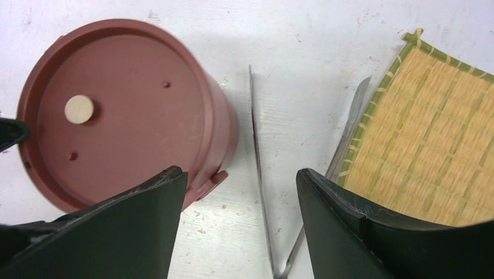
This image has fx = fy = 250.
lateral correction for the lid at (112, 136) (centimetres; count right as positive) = -9.4
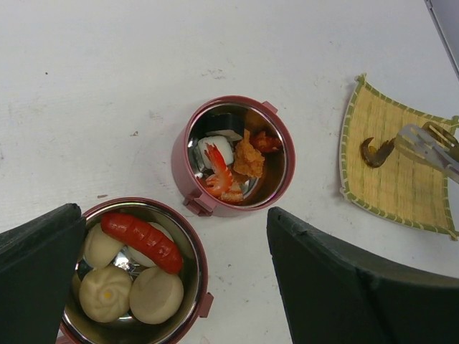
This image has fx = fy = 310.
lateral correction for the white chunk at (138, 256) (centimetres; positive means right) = -4.5
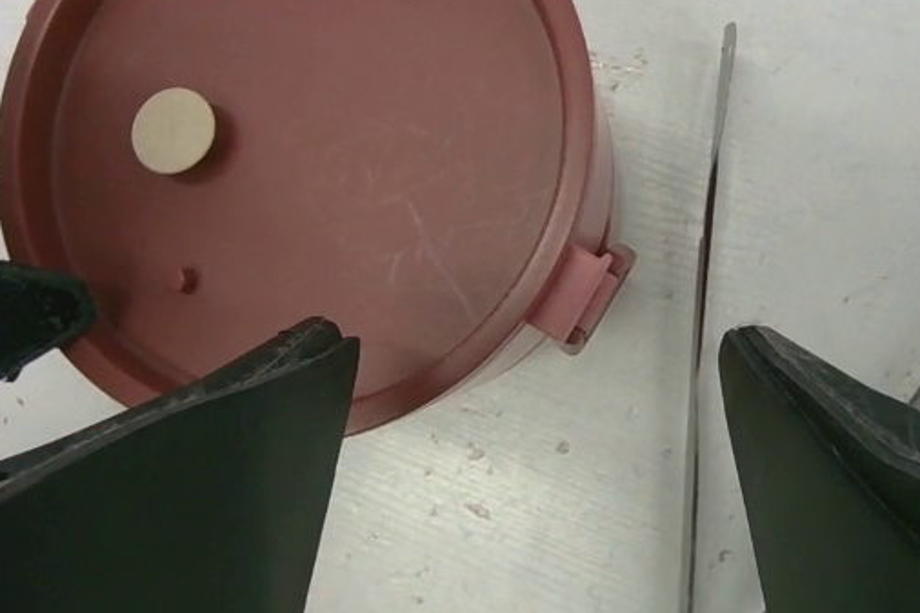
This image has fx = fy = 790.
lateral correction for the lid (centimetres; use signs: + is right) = -5.7
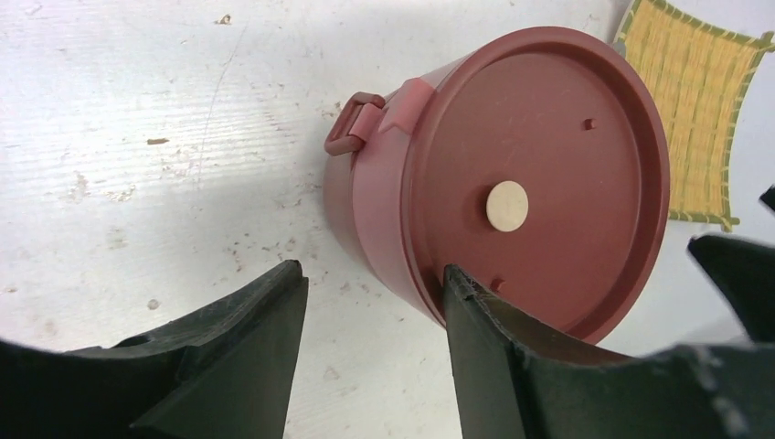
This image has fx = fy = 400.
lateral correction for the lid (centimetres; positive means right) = 7.1
